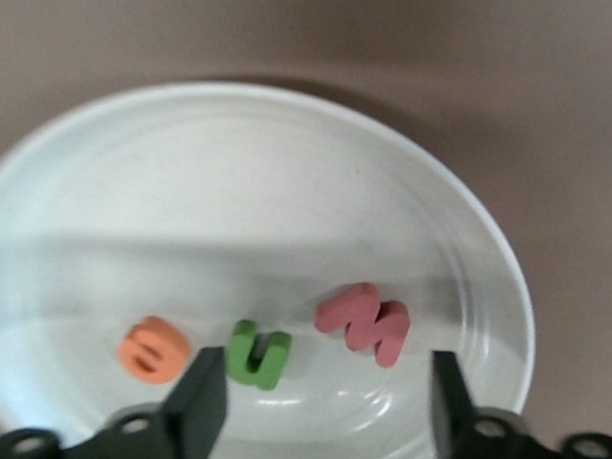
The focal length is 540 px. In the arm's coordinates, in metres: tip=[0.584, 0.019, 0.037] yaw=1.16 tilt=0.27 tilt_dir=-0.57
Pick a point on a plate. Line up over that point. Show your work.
Plate: at (197, 165)
Where the gripper would land: (338, 320)
Gap right in the image: about -0.044 m
Gap up in the image: about 0.057 m
Image right, in the arm's axes = (cos(yaw), sin(yaw)) = (cos(1.16), sin(1.16)) = (0.399, 0.917)
Image up, in the arm's axes = (-sin(yaw), cos(yaw)) = (-0.917, 0.399)
Move = gap right * image right + gap up * image up = -0.044 * (0.399, 0.917) + 0.057 * (-0.917, 0.399) = (-0.070, -0.018) m
Goal = tip + move = (0.584, 0.019) + (-0.070, -0.018) = (0.514, 0.001) m
Length of the move = sqrt((-0.070)^2 + (-0.018)^2) = 0.072 m
Lined up to begin with (within 0.02 m)? 0.072 >= 0.02, so no
